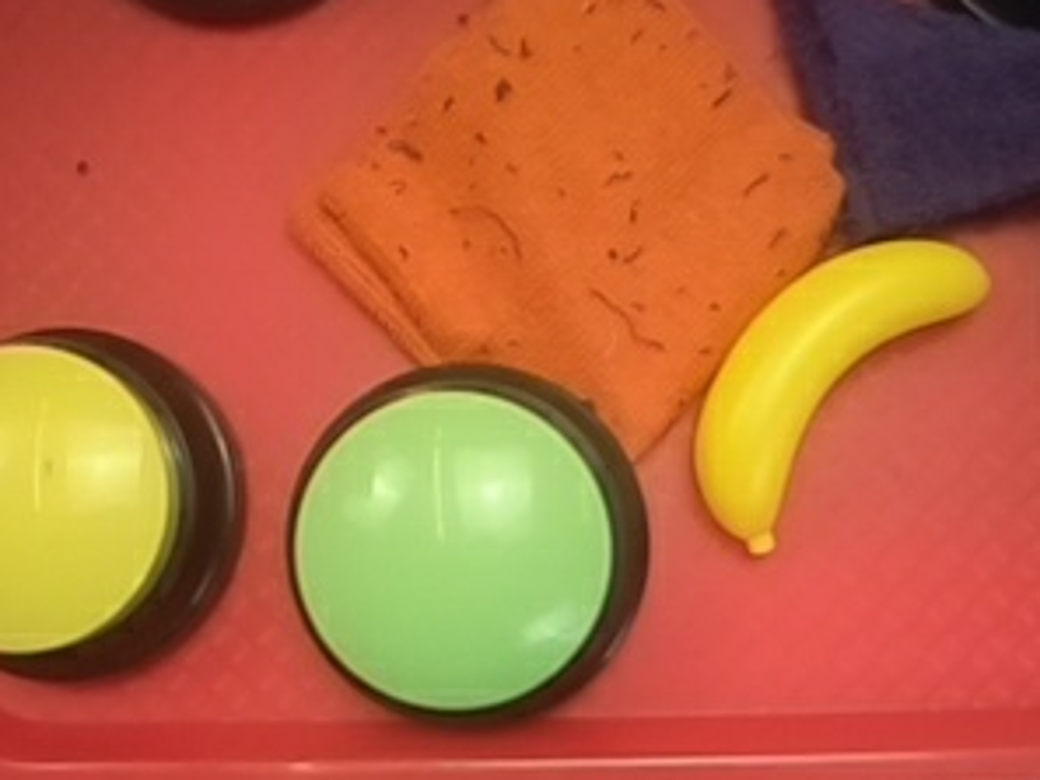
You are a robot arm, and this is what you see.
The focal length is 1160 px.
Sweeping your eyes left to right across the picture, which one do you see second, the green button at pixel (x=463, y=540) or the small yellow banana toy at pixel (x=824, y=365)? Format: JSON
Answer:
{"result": "the small yellow banana toy"}
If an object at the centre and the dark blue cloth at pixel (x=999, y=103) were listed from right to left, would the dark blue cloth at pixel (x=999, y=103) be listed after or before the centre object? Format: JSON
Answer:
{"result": "before"}
